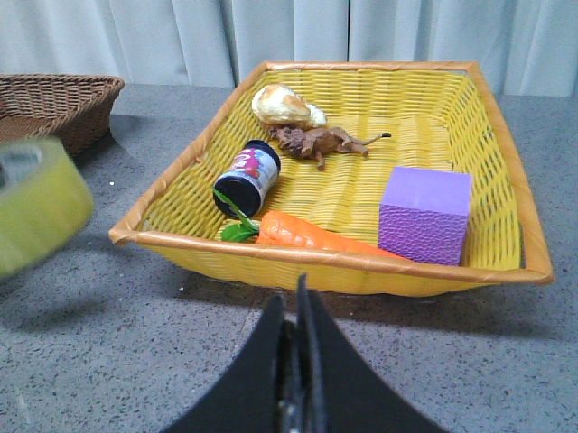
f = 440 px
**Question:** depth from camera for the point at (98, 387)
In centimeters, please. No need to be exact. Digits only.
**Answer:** 29

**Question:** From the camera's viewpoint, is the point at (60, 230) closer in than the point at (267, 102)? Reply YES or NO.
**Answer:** YES

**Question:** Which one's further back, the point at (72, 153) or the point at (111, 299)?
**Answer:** point at (72, 153)

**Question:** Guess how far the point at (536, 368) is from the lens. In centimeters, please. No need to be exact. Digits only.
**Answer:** 29

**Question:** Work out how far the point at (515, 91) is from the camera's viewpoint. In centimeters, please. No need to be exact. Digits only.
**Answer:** 69

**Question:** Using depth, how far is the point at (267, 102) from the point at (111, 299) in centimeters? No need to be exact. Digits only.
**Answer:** 27

